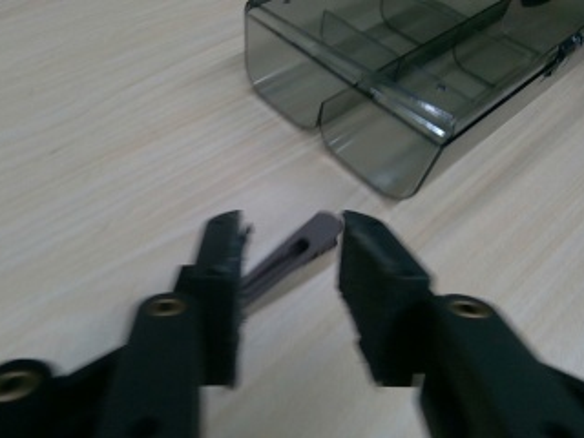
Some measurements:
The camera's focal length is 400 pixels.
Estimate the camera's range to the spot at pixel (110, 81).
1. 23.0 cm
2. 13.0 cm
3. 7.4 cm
1.
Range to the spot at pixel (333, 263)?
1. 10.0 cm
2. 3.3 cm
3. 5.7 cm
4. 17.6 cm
4.
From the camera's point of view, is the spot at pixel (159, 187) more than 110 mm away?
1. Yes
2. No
1.
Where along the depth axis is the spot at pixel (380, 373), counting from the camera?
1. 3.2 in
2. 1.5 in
1.
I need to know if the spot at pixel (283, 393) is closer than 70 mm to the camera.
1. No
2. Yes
1.
